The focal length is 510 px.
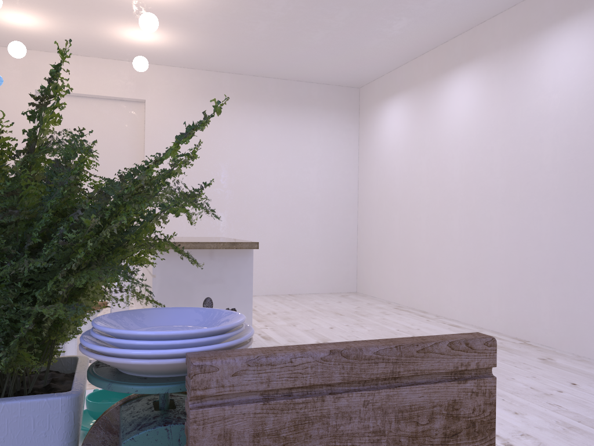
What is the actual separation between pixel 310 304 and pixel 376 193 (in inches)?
69.6

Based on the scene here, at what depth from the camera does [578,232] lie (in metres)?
3.91

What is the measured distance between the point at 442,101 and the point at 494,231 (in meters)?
1.61

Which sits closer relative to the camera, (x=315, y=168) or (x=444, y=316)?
(x=444, y=316)

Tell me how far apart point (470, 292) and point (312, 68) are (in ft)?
11.0

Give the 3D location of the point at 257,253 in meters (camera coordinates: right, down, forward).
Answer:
(-0.52, 0.41, 6.89)

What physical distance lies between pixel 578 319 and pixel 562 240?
611 millimetres

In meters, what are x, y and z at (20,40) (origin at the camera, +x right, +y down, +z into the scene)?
(-3.04, -2.00, 5.66)

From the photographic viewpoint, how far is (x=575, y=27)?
396cm

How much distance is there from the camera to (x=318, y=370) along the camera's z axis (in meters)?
0.44

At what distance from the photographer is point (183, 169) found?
258 inches

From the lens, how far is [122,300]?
0.65 m

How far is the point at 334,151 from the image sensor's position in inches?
286

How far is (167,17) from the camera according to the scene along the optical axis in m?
4.94

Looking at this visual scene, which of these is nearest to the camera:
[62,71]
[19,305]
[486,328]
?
[19,305]

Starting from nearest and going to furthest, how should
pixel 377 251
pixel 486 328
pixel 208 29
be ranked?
pixel 486 328 < pixel 208 29 < pixel 377 251

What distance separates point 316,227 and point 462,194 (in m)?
2.45

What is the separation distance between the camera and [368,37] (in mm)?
5397

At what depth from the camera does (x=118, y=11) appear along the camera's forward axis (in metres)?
4.84

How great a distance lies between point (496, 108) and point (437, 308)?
7.09ft

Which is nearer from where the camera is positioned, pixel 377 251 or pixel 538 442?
pixel 538 442

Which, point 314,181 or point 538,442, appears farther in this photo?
point 314,181

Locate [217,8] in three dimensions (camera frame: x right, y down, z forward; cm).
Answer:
(-73, -197, 473)
